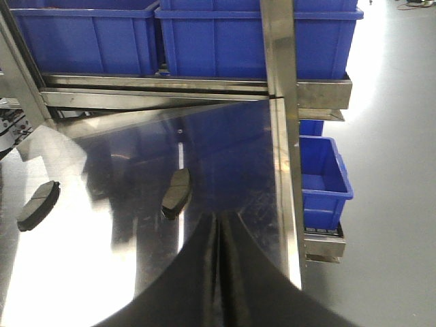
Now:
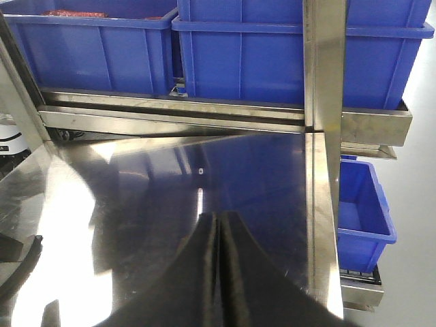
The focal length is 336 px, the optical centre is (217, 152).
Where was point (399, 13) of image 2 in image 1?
[337, 0]
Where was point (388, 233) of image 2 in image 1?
[346, 191]
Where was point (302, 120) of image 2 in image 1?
[267, 91]
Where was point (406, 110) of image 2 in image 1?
[348, 78]
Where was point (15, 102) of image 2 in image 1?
[20, 84]
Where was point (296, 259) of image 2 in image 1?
[259, 179]
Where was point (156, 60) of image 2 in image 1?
[142, 45]
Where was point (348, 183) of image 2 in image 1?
[314, 157]
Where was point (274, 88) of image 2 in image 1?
[242, 66]
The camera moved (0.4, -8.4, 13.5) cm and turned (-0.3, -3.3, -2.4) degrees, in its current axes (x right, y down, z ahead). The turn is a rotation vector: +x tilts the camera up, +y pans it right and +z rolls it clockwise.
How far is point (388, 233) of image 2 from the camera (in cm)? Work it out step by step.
Match in image 1: (346, 191)
Lens distortion: small
Without the rotation = (346, 191) rotated by (0.3, 3.3, 2.4) degrees = (367, 196)
Disparity in y = 196 - 233 = -37 px
Pixels from centre = 196 - 152 = 44 px
Depth = (focal length · move down - pixels from centre · move ahead) / disparity = (336 · (-8.4) - 44 · 13.5) / (-37) = (-2822.4 - 594) / (-37) = -3416.4 / (-37) = 92.3 cm
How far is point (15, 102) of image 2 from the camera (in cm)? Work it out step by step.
Match in image 1: (20, 84)
Lens distortion: small
Without the rotation = (20, 84) rotated by (0.3, 3.3, 2.4) degrees = (48, 77)
Disparity in x = 48 - 15 = 33 px
Pixels from centre = 48 - 217 = -169 px
Depth = (focal length · move right - pixels from centre · move ahead) / disparity = (336 · 0.4 - (-169) · 13.5) / 33 = (134.4 - (-2281.5)) / 33 = 2415.9 / 33 = 73.2 cm
